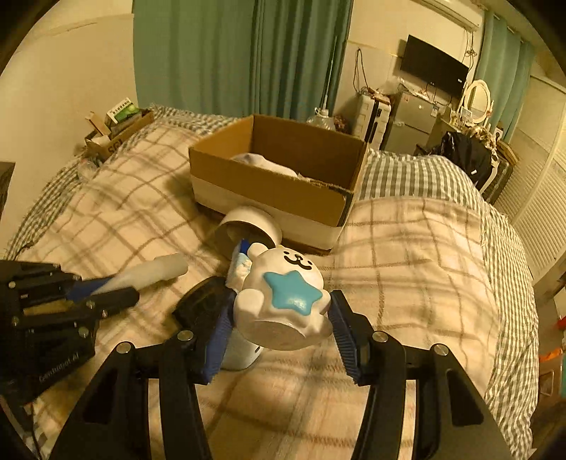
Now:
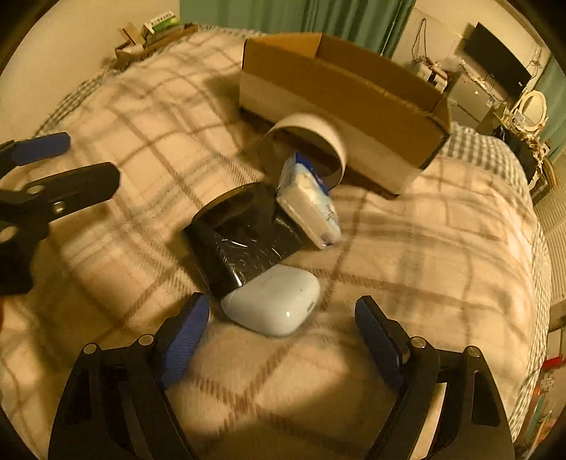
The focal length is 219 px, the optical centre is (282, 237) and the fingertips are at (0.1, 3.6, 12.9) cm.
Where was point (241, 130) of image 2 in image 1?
[200, 223]
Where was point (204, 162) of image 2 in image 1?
[177, 262]
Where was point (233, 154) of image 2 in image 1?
[197, 247]
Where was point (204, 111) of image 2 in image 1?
[170, 213]
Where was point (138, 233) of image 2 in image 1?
[142, 318]
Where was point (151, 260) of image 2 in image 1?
[154, 335]
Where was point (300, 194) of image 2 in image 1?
[239, 282]
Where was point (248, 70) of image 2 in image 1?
[195, 175]
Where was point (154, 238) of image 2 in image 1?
[153, 321]
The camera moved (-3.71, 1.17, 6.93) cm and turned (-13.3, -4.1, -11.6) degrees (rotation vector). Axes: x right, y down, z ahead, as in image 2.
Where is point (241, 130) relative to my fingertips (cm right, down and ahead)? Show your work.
Same point in image 1: (200, 223)
Lens distortion: too large to triangulate
Depth ≈ 22.8 cm
Right of the camera ≈ -4.8 cm
Down from the camera ≈ -12.4 cm
From the fingertips = (right, down, depth) - fingertips = (-4.8, -12.4, 22.8) - (0.1, 3.6, 12.9) = (-4.9, -16.0, 9.9) cm
Between the fingers? no
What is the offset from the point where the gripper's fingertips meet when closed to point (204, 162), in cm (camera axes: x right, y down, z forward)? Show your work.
Same point in image 1: (177, 262)
Lens distortion: too large to triangulate
Depth ≈ 16.1 cm
Right of the camera ≈ -6.3 cm
Down from the camera ≈ -6.0 cm
From the fingertips = (right, down, depth) - fingertips = (-6.3, -6.0, 16.1) - (0.1, 3.6, 12.9) = (-6.4, -9.6, 3.2) cm
Between the fingers? no
